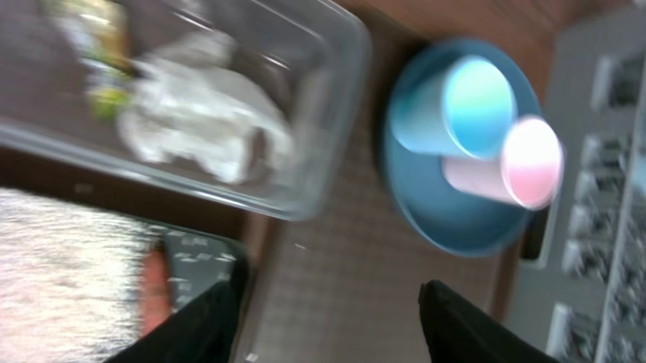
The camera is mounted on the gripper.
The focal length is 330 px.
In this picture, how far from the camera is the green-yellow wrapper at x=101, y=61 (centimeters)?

In this image, the depth of the green-yellow wrapper at x=101, y=61 is roughly 18.9 centimeters.

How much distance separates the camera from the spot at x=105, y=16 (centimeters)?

The spot at x=105, y=16 appears at a camera distance of 19.6 centimeters.

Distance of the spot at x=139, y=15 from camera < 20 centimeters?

Nope.

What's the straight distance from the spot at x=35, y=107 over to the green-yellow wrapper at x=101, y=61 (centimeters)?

The spot at x=35, y=107 and the green-yellow wrapper at x=101, y=61 sit about 6.8 centimeters from each other.

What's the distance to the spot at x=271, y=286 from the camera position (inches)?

The spot at x=271, y=286 is at a depth of 11.0 inches.

